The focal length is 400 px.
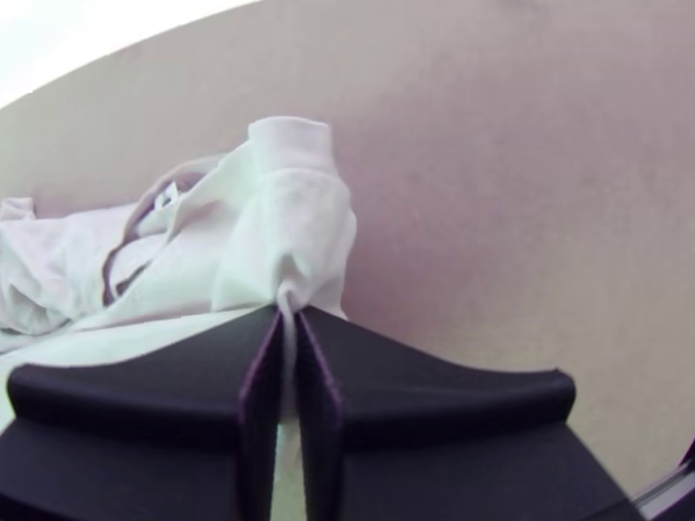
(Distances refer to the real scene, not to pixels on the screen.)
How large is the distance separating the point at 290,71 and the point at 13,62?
360mm

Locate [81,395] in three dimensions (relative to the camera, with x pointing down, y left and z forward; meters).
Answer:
(0.016, 0.028, 0.035)

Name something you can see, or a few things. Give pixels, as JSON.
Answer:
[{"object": "small white tag", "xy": [168, 196]}, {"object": "round collar", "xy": [131, 248]}]

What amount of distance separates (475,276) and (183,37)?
26.3cm

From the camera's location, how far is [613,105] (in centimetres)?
16.2

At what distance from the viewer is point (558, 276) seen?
0.540ft

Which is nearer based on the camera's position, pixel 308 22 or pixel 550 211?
pixel 550 211

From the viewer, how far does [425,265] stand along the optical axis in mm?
183

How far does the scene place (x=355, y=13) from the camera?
0.689ft

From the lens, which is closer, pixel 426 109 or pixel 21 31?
pixel 426 109

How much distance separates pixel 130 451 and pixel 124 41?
0.368m

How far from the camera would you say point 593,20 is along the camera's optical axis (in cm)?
16.7

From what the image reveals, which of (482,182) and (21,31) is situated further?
(21,31)

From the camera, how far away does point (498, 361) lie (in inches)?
6.62

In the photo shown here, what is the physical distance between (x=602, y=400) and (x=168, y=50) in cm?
35.8

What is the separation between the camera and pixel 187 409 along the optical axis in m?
0.037

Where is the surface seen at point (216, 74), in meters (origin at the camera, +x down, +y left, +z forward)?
(-0.123, 0.085, 0.234)

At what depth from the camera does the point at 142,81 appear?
25.7 centimetres
